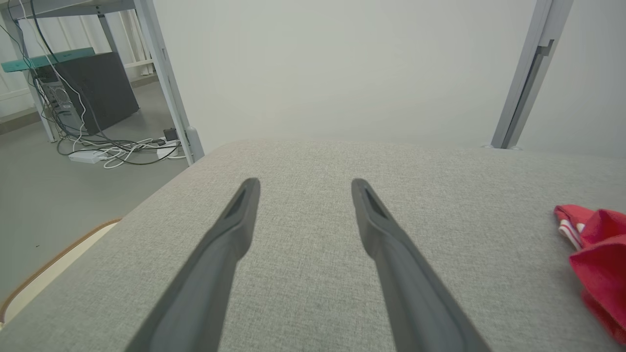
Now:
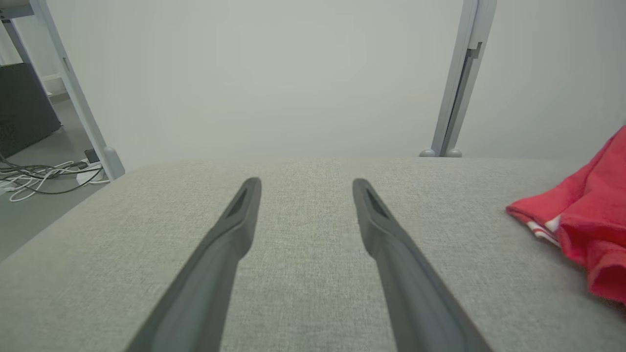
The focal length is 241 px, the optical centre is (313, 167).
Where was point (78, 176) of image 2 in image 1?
[158, 151]
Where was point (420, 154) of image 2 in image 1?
[481, 147]
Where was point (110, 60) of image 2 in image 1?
[201, 52]
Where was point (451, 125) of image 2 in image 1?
[514, 122]
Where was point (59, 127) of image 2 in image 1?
[138, 109]
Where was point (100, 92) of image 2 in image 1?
[189, 79]
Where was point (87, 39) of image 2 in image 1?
[184, 33]
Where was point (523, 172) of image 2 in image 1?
[586, 165]
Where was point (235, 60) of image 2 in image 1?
[308, 54]
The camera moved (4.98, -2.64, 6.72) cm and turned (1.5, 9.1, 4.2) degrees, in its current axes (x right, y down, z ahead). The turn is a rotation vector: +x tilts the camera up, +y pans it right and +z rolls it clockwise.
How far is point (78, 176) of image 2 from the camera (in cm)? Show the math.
Same point in image 1: (158, 151)
Lens distortion: too large to triangulate
Estimated depth ≈ 106.6 cm
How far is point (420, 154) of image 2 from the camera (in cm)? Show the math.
Same point in image 1: (481, 147)
Lens distortion: small
With the camera's turn undone = (481, 147) rotated by (-1.5, -9.1, -4.2) degrees = (428, 145)
Parallax in y = 145 − 154 = -9 px, too small to triangulate
Estimated depth ≈ 66.6 cm
